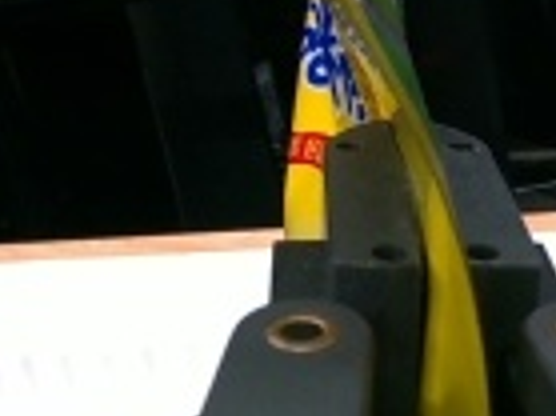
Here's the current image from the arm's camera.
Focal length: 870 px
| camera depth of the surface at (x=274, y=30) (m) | 1.89 |
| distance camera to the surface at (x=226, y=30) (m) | 1.60 |
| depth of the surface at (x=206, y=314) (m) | 0.45 |
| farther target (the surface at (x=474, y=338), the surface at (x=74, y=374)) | surface at (x=74, y=374) |
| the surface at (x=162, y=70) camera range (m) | 1.61 |
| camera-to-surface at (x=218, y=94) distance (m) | 1.64 |
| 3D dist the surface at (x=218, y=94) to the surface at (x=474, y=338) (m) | 1.59 |
